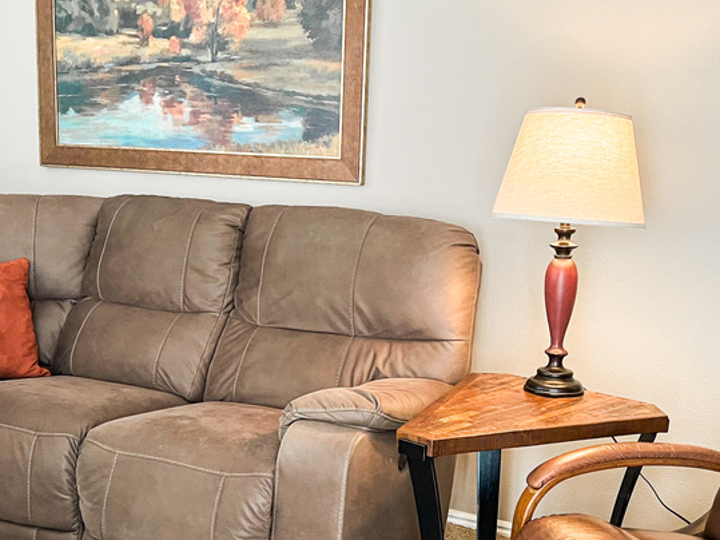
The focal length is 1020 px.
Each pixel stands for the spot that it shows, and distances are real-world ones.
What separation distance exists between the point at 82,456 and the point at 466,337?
113 centimetres

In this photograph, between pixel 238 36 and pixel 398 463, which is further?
pixel 238 36

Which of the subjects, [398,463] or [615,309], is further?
[615,309]

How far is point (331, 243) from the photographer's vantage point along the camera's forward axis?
311 centimetres

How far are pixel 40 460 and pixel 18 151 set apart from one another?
1.81 metres

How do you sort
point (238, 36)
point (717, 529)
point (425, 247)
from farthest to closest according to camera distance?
point (238, 36), point (425, 247), point (717, 529)

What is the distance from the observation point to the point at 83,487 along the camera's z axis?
266cm

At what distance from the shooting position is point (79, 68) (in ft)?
12.9

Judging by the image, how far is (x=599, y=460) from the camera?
2294 millimetres

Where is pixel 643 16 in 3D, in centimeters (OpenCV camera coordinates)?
(81, -72, 303)

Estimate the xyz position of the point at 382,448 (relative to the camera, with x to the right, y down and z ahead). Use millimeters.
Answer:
(55, 442, 2514)

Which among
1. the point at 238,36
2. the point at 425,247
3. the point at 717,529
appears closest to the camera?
the point at 717,529

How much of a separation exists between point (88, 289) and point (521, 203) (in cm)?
161

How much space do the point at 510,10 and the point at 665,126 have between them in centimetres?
59

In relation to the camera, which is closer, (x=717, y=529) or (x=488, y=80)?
(x=717, y=529)

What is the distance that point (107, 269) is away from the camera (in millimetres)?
3415

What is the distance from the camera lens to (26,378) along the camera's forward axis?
3.23m

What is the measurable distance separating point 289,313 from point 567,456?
3.67 feet

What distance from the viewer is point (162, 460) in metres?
2.55

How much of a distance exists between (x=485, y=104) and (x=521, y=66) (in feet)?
0.52

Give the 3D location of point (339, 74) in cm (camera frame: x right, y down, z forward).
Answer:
(-7, -65, 346)

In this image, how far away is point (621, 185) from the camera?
103 inches

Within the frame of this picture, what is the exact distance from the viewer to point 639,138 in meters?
3.08
